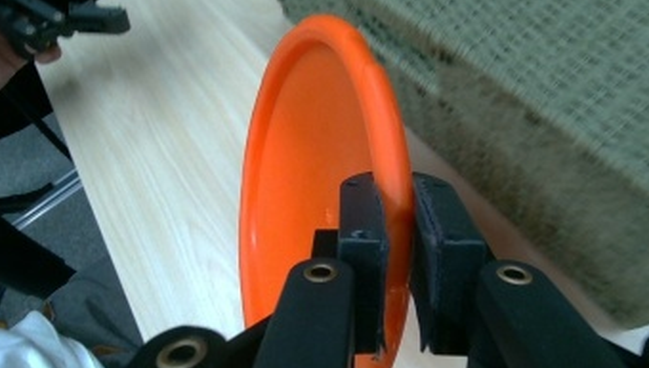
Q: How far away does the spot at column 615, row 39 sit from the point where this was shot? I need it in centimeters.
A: About 28.9 cm.
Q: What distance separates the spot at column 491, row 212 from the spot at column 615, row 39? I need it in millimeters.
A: ~165 mm
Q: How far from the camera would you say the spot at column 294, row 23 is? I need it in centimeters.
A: Looks like 39.9 cm.
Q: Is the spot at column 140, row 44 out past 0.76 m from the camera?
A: no
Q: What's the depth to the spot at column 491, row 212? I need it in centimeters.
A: Maybe 26.7 cm.
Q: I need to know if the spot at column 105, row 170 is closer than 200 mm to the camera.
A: no
